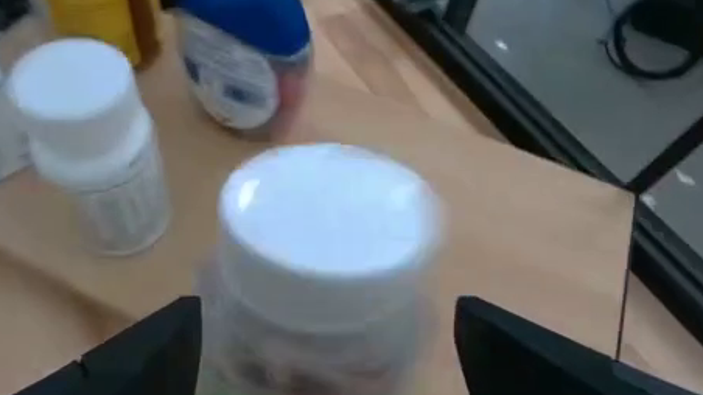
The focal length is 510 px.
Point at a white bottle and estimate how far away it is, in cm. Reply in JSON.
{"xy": [81, 111], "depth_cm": 17.9}
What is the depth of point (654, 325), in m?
0.30
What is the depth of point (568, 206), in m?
0.29
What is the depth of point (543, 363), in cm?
7.7
